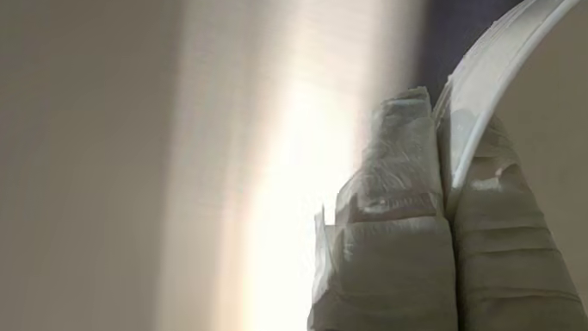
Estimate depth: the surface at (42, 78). 42.6cm
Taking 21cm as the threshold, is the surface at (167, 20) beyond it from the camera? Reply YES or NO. YES
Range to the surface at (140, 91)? 46.1cm
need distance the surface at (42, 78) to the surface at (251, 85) 15.2cm
